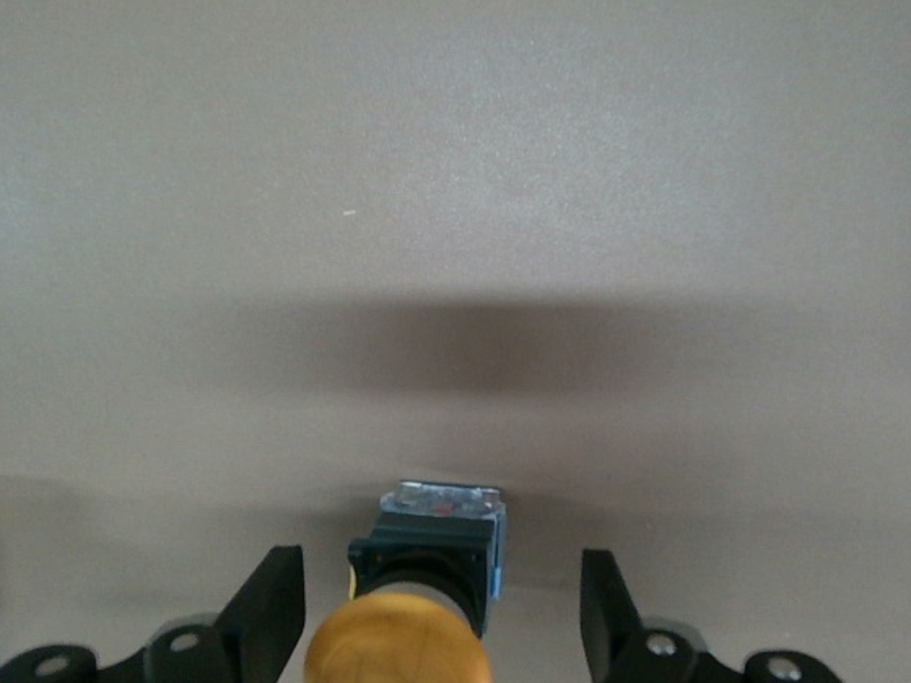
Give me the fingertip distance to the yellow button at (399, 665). 1.6 in.
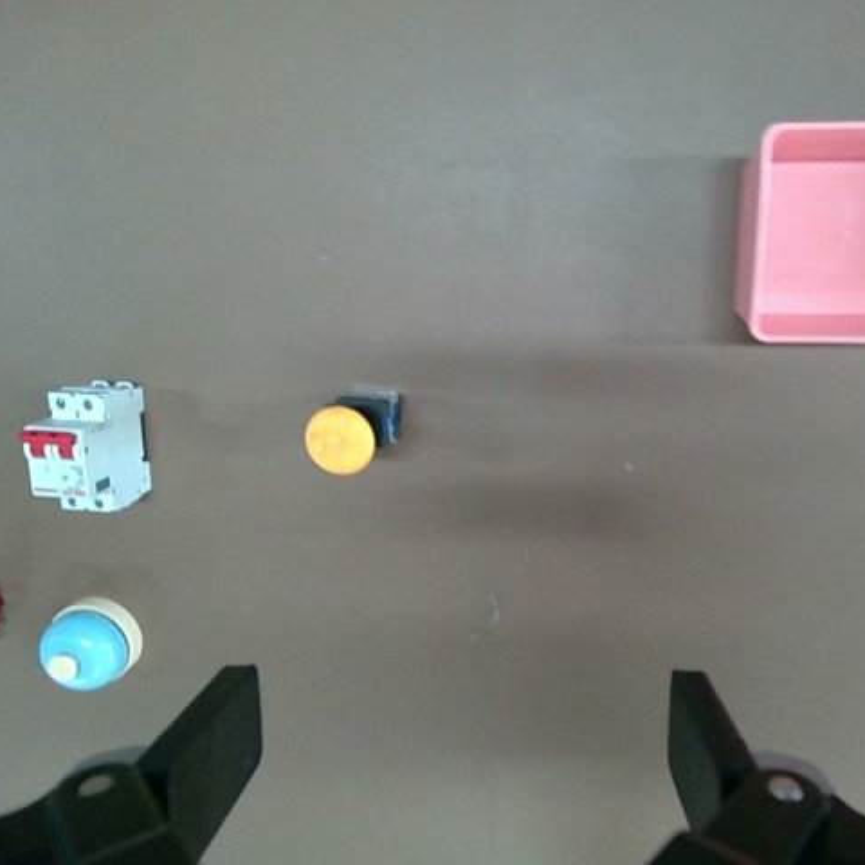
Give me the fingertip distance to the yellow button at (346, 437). 9.7 in.
